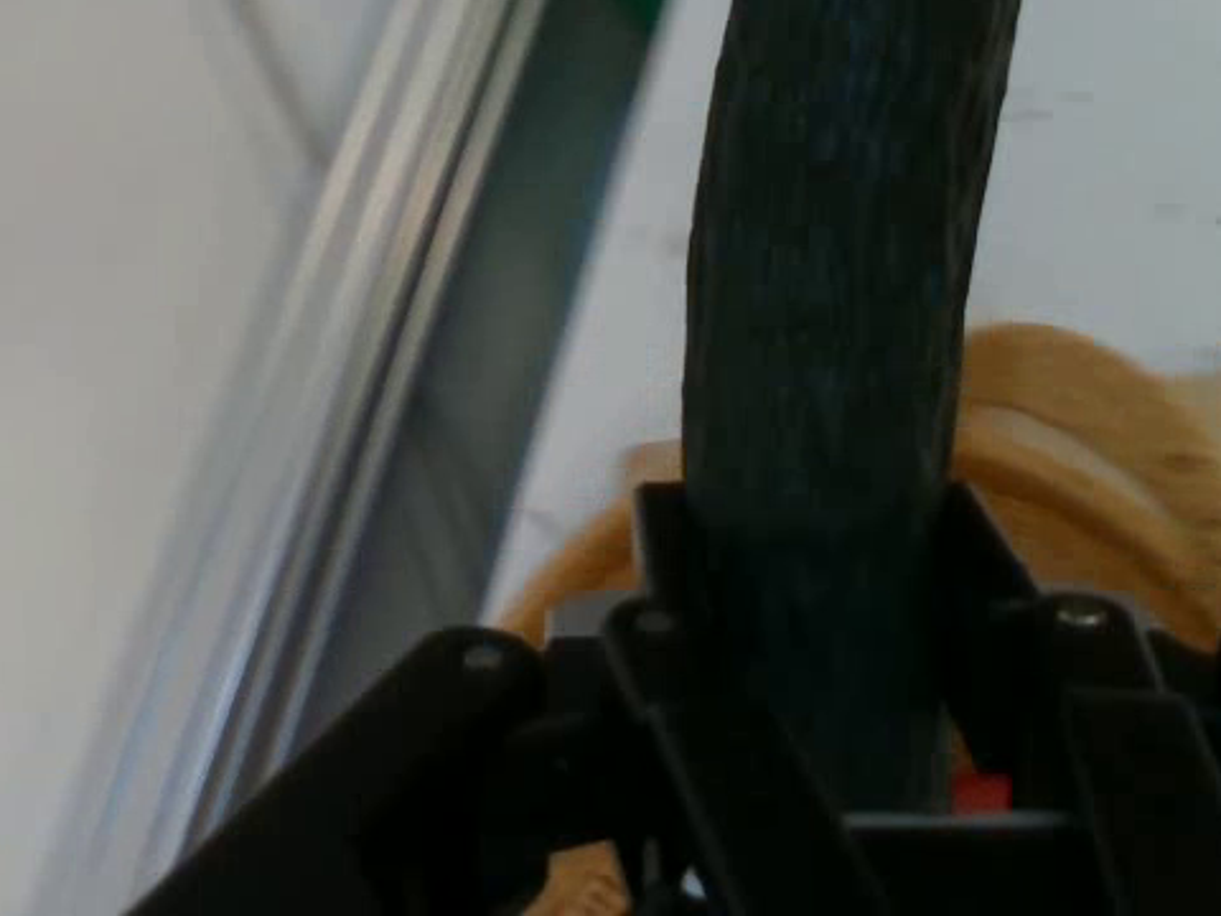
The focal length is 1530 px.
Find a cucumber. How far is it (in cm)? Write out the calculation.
Position in the image: (871, 253)
Edges: (692, 217), (972, 253)
Apparent span = √((972 − 692)² + (253 − 217)²) = 282 px
True span ≈ 2.9 cm
Depth = focal length × true span ÷ apparent span = 1530 × 2.9 ÷ 282 = 15.7 cm
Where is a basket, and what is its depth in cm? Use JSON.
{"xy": [1112, 456], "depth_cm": 39.9}
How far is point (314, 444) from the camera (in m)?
0.723
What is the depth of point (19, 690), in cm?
67.1
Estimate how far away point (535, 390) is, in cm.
88.9
